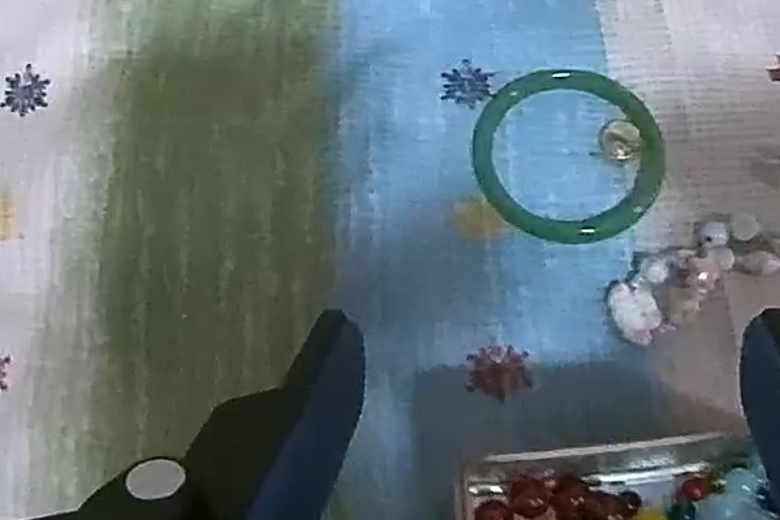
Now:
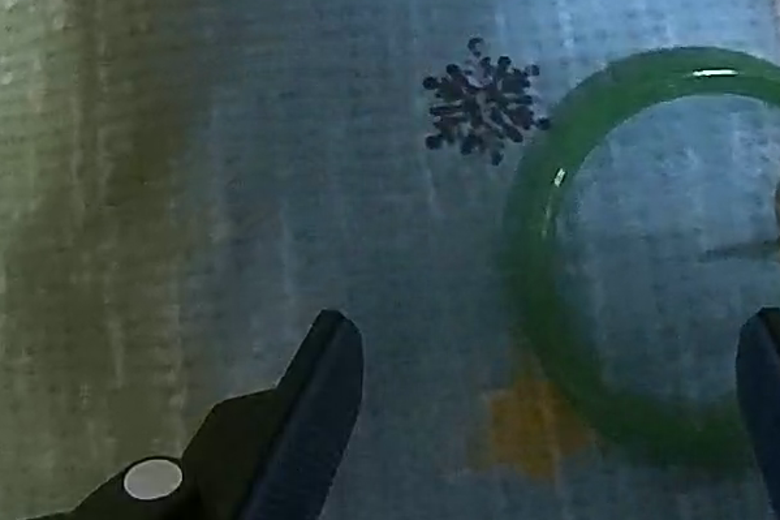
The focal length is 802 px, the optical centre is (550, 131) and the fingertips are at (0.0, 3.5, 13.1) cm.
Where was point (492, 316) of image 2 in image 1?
[463, 169]
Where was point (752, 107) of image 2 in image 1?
[590, 96]
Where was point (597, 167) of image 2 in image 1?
[515, 113]
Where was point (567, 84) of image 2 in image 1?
[505, 81]
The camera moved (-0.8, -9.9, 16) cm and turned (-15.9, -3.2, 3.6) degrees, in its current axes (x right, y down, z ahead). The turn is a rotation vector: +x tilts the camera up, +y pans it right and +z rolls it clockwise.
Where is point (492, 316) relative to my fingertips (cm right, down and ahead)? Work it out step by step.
Match in image 1: (463, 169)
Lens distortion: small
Without the rotation = (463, 169) rotated by (15.9, 3.2, -3.6) degrees = (502, -52)
Shift in y = -52 − 316 = -368 px
Pixels from centre = -52 − 131 = -183 px
Depth = (focal length × move down − pixels from centre × move ahead) / shift = (802 × (-9.9) − (-183) × 16) / (-368) = (-7939.8 − (-2928)) / (-368) = -5011.8 / (-368) = 13.6 cm
Right of the camera = (x − centre x) × depth / focal length = (492 − 550) × 13.6 / 802 = -1.0 cm
Down from the camera = (y − centre y) × depth / focal length = (316 − 131) × 13.6 / 802 = 3.1 cm
Offset = (right, down, depth) − fingertips = (-1.0, 3.1, 13.6) − (0.0, 3.5, 13.1) = (-1.0, -0.4, 0.5) cm
Would closing now pinch that exact spot? maybe
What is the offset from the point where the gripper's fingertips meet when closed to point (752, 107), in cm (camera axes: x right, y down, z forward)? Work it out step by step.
Match in image 1: (590, 96)
Lens distortion: small
Without the rotation = (590, 96) rotated by (15.9, 3.2, -3.6) degrees = (629, -141)
Shift in y = -141 − 107 = -248 px
Pixels from centre = -141 − 131 = -272 px
Depth = (focal length × move down − pixels from centre × move ahead) / shift = (802 × (-9.9) − (-272) × 16) / (-248) = (-7939.8 − (-4352)) / (-248) = -3587.8 / (-248) = 14.5 cm
Right of the camera = (x − centre x) × depth / focal length = (752 − 550) × 14.5 / 802 = 3.7 cm
Down from the camera = (y − centre y) × depth / focal length = (107 − 131) × 14.5 / 802 = -0.4 cm
Offset = (right, down, depth) − fingertips = (3.7, -0.4, 14.5) − (0.0, 3.5, 13.1) = (3.7, -3.9, 1.4) cm
Would closing now pinch that exact spot? no
